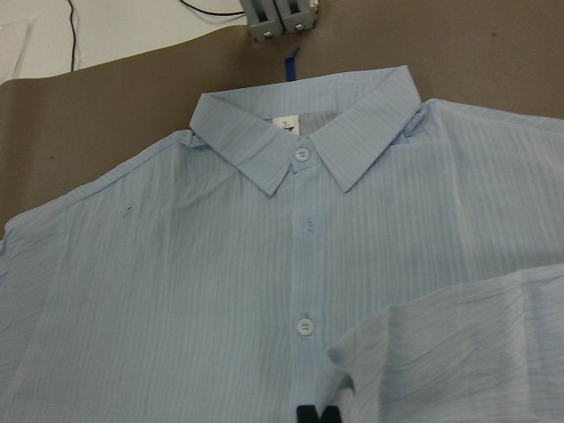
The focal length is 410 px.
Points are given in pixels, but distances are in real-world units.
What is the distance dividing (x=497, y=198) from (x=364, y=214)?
0.316 ft

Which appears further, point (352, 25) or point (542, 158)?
point (352, 25)

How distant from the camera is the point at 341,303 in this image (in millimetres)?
299

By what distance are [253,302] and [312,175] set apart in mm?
117

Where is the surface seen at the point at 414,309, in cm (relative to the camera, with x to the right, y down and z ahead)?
(7.9, 6.0, 24.4)

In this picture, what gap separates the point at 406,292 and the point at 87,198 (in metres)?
0.318

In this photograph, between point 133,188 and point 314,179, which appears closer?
point 314,179

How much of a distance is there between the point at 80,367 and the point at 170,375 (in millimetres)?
86

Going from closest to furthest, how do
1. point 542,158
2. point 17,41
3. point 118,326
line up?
point 542,158
point 118,326
point 17,41

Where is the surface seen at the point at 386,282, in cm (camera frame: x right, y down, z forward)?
(7.5, 5.2, 29.6)

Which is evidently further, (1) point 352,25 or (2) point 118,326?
(1) point 352,25

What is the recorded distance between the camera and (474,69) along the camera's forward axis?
34.3 centimetres

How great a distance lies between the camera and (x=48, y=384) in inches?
13.61

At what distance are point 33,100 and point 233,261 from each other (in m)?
0.355

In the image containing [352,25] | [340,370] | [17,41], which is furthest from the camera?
[17,41]

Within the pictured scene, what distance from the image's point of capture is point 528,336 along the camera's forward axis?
8.98 inches

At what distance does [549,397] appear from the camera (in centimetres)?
21.5

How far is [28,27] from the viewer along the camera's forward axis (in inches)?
22.01

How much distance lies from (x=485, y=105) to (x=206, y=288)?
0.892 ft

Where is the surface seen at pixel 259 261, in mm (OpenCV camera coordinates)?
(-19, 42, 335)

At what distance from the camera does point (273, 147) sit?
0.373 meters

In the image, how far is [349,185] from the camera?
33.1 cm

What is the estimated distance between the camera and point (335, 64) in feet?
1.274
